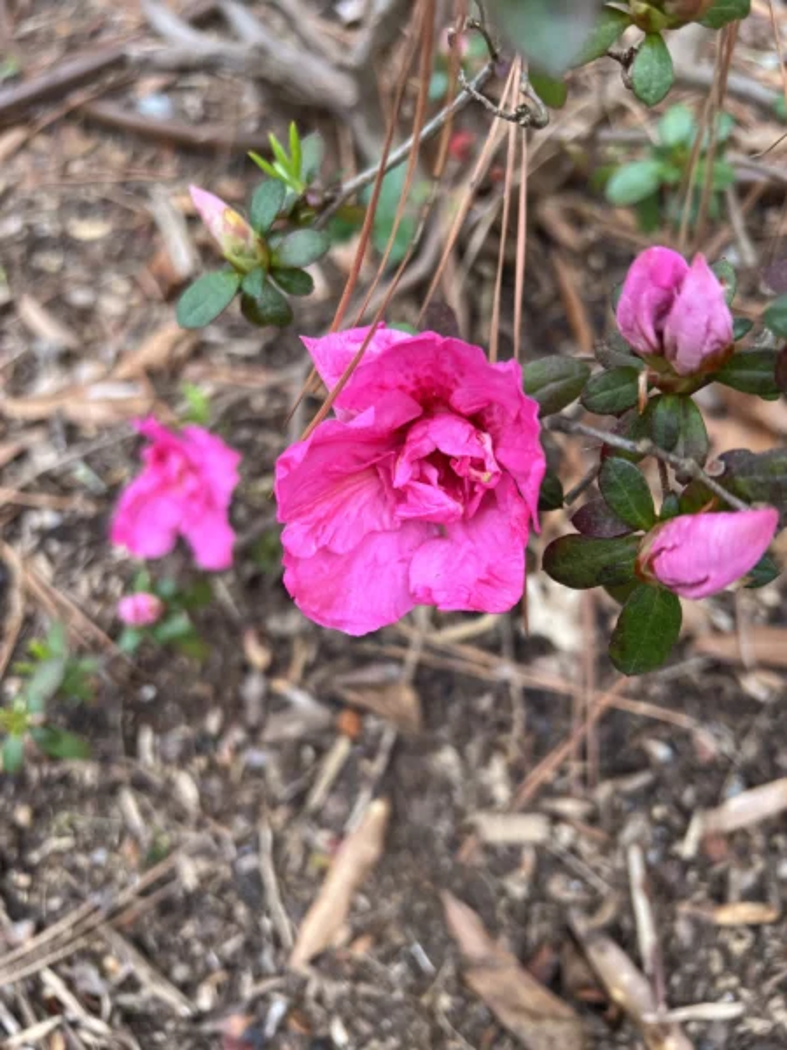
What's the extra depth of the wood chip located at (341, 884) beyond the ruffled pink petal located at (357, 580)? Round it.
It's 16 centimeters deeper.
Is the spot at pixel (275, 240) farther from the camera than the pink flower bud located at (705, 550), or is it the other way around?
The spot at pixel (275, 240), I'd say.
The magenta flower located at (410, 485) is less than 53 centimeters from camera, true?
yes
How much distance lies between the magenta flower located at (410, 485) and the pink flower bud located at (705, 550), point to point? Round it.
It comes to 6 centimeters.
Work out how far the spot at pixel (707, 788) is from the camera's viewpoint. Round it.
Estimated at 48 centimeters.
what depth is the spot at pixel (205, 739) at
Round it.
50 centimeters, roughly.
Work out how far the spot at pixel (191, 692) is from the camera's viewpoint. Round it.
It's 51 centimeters away.
